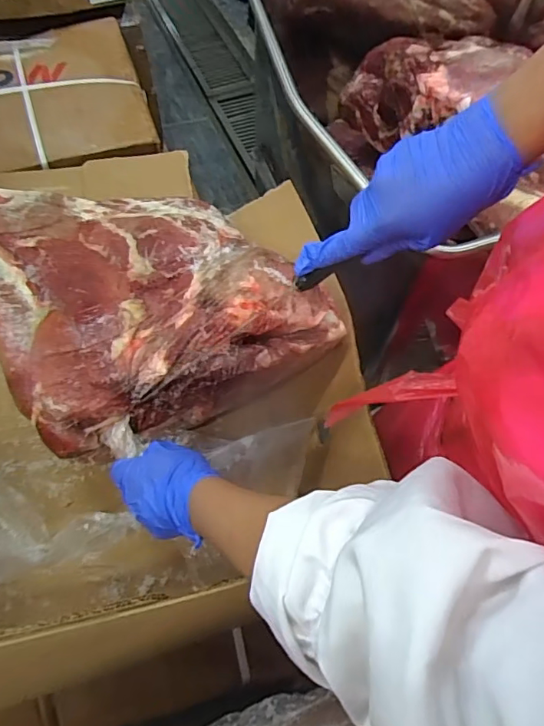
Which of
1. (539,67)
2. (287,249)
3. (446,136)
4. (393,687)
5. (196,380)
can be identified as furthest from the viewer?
(287,249)

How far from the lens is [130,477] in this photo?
0.463 metres

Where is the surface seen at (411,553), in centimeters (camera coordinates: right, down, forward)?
(5.1, 6.9, 19.1)

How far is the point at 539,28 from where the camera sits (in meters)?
1.160

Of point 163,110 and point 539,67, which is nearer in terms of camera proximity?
point 539,67

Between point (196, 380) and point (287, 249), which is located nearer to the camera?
point (196, 380)

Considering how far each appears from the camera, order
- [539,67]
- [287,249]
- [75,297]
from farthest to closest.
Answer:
[287,249] → [75,297] → [539,67]

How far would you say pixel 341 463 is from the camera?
1.783ft

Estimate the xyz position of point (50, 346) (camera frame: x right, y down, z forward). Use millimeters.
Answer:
(-227, -17, 518)

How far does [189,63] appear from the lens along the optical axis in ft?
5.928

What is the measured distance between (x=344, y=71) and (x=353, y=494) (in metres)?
1.182

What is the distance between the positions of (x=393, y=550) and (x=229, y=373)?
323 mm

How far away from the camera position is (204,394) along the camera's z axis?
505 millimetres

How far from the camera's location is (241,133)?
1695 mm

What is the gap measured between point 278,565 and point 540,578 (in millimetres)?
143

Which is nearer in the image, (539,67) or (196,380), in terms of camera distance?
(539,67)

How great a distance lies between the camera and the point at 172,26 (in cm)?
187.9

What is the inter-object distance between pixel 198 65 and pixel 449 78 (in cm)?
131.1

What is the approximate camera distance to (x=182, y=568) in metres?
0.534

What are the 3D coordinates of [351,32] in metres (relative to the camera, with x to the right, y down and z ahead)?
(0.176, -0.739, 1.139)

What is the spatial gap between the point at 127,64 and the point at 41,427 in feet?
2.560

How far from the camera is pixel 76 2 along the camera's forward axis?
0.975 meters

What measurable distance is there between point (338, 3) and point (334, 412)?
3.557 ft
